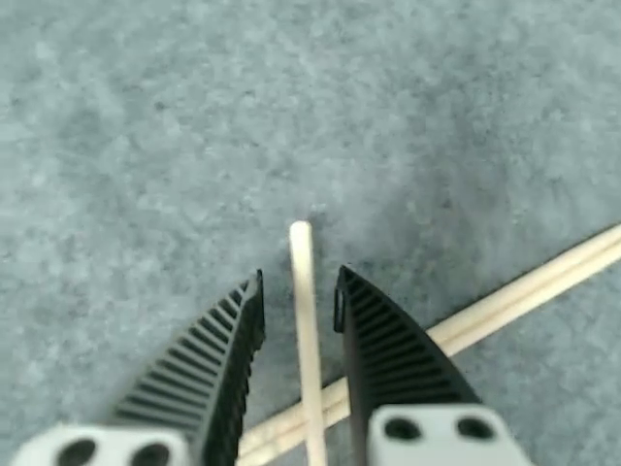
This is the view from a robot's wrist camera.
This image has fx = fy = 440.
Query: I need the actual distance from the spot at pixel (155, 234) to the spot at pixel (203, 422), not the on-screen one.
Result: 6.9 cm
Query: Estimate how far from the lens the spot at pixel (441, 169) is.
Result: 14.4 cm
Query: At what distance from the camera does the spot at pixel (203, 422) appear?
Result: 7.8 cm
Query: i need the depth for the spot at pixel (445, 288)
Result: 14.7 cm
